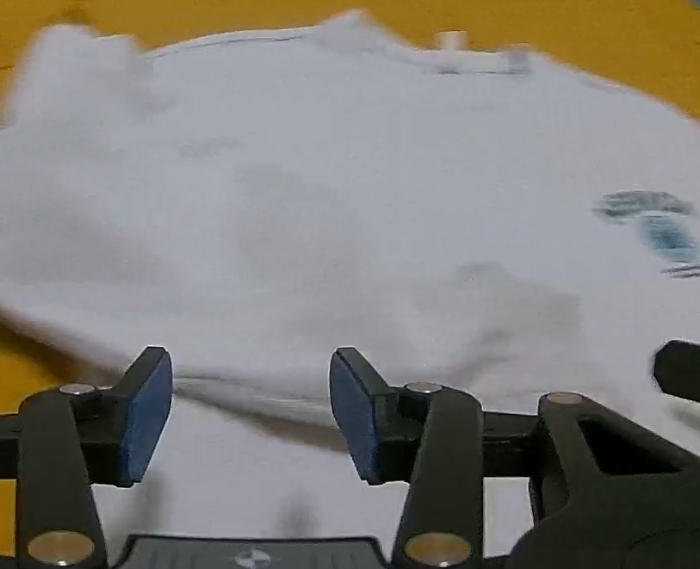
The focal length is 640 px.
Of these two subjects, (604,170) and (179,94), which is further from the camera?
(604,170)

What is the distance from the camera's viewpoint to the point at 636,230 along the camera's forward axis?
40.6 cm

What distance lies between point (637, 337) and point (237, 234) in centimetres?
22.2

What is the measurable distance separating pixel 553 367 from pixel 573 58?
38.0cm

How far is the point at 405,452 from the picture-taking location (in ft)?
0.341

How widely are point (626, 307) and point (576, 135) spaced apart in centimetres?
17.4

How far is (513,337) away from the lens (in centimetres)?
30.3

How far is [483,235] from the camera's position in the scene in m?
0.351

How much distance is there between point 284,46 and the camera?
0.421 metres

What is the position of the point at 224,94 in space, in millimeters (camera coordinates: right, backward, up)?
(-73, -363, 113)

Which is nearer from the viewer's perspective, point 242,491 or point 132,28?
point 242,491

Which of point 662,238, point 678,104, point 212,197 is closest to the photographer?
point 212,197

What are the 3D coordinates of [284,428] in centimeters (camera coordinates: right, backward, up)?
(-2.3, -23.3, -5.4)

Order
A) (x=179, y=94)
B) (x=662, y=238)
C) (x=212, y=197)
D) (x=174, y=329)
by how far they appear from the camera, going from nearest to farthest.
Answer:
(x=174, y=329)
(x=212, y=197)
(x=179, y=94)
(x=662, y=238)

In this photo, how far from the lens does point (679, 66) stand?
2.089 feet

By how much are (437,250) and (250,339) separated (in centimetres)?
12.0

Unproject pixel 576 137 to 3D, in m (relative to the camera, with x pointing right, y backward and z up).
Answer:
(0.176, -0.462, 0.107)

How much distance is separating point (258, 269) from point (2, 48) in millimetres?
227

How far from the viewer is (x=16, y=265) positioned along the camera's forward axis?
0.755 ft

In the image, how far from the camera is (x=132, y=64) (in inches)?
13.25

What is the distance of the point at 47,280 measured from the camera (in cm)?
23.3

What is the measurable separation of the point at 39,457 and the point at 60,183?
0.700 feet
